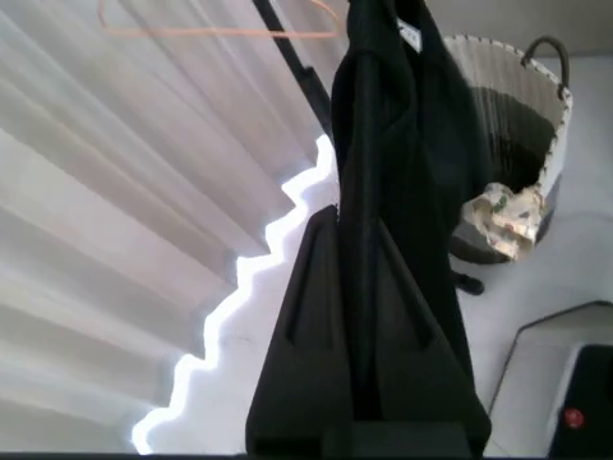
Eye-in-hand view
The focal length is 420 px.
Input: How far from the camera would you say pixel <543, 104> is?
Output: 34.5 inches.
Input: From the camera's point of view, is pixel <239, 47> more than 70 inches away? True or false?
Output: False.
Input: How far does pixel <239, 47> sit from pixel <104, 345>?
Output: 36.2 inches.
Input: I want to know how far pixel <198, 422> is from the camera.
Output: 48.9 inches.
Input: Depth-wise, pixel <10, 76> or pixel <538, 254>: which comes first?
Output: Pixel <10, 76>.
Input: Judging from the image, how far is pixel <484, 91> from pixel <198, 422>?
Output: 48.5 inches.
